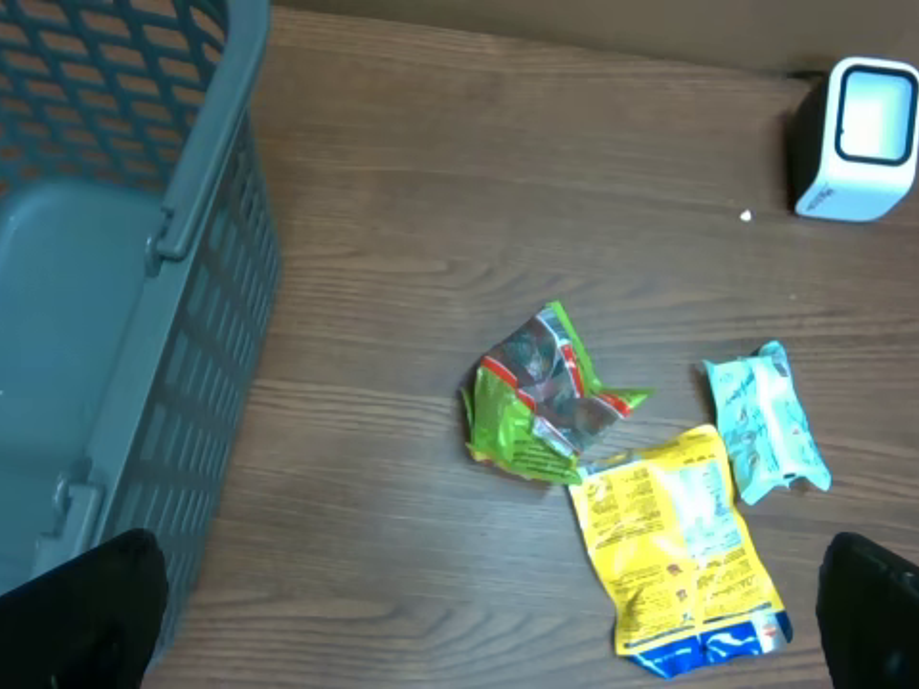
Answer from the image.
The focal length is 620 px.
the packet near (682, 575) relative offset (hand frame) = Right: 0.153 m, then down: 0.296 m, then forward: 0.281 m
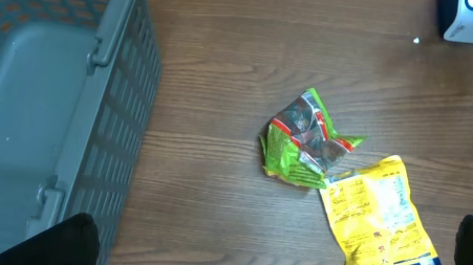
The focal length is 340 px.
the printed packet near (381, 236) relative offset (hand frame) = Right: 0.153 m, then down: 0.294 m, then forward: 0.282 m
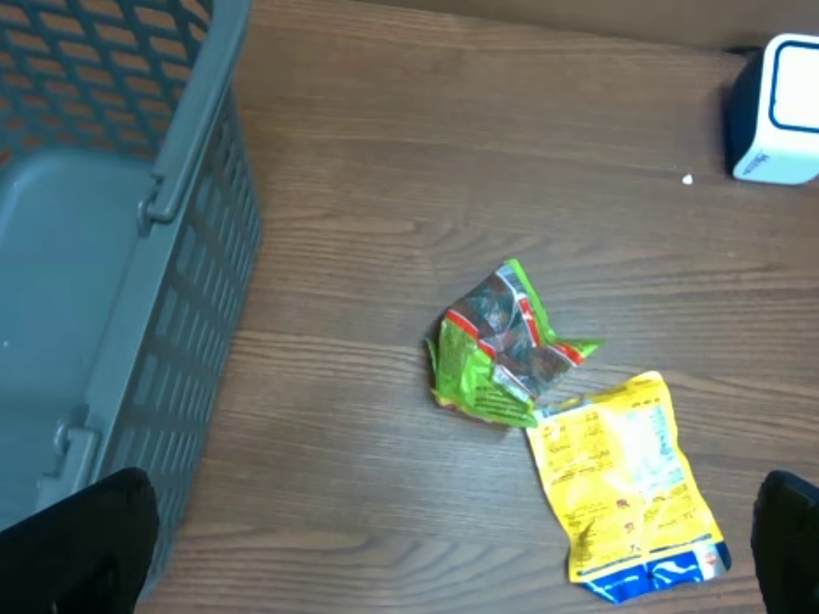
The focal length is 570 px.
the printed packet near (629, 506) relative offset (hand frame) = Right: 0.153 m, then down: 0.294 m, then forward: 0.282 m
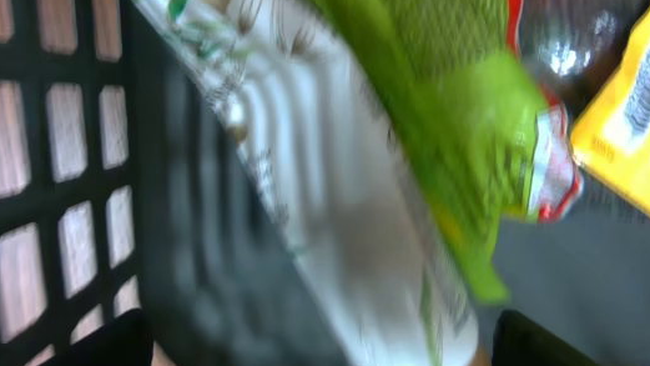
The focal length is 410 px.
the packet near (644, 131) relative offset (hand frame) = Right: 0.099 m, then up: 0.035 m, then forward: 0.045 m
